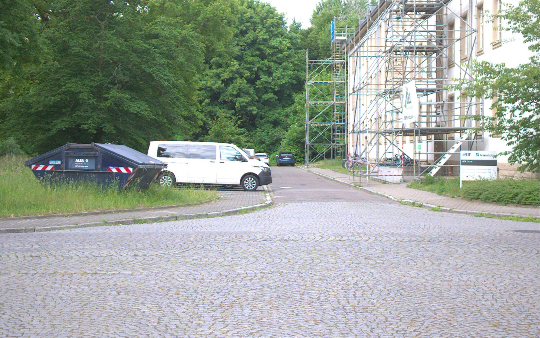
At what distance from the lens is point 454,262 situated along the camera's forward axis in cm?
1319

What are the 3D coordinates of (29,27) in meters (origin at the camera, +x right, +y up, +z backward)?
(-10.50, 6.03, -42.32)

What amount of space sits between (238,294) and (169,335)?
224 centimetres

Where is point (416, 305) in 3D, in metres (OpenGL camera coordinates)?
(1.46, -1.36, -9.44)

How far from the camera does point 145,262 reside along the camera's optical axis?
42.3ft

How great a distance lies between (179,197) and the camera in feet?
87.6

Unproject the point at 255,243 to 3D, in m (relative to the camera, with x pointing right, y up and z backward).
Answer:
(-0.20, -1.23, -15.35)

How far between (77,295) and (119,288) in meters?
0.50

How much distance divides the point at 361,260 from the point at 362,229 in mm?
5123

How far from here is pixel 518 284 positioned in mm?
10922

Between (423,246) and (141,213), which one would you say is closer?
(423,246)

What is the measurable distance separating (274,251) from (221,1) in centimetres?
5718

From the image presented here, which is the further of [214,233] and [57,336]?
[214,233]

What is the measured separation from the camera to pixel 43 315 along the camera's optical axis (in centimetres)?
889

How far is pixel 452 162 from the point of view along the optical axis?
158 feet

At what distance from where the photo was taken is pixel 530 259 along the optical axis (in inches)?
535

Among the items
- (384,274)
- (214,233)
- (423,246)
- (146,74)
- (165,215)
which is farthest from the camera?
(146,74)

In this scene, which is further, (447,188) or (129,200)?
(447,188)

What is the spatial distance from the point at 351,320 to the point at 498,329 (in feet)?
4.30

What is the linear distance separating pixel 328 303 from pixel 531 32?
2133 cm

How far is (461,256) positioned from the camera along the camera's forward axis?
13888 millimetres

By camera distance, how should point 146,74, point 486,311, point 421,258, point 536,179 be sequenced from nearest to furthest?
point 486,311 < point 421,258 < point 536,179 < point 146,74

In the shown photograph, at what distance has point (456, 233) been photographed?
17.6m
